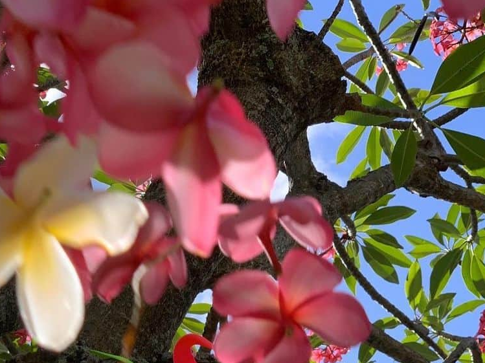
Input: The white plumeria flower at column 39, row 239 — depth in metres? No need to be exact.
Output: Approximately 0.43 metres.
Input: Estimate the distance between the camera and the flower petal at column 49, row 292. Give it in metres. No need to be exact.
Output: Approximately 0.43 metres.
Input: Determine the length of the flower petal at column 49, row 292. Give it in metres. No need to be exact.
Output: Approximately 0.05 metres.
